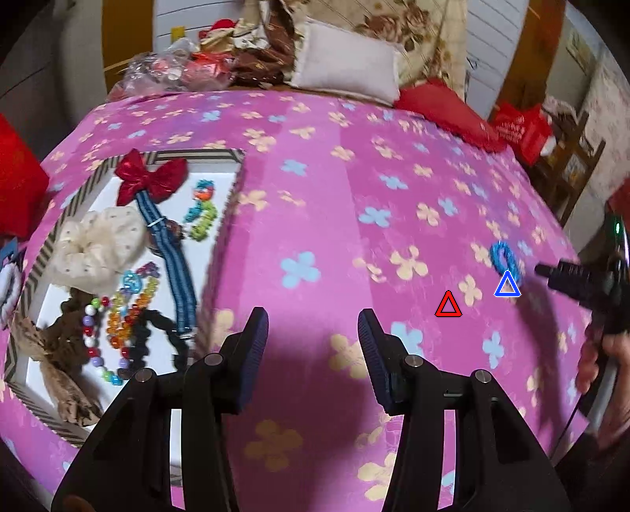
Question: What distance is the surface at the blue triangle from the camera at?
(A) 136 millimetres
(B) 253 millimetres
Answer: (B) 253 millimetres

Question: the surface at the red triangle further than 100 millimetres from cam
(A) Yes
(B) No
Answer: (A) Yes

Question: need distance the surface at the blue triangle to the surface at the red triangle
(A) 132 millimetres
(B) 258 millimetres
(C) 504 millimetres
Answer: (A) 132 millimetres

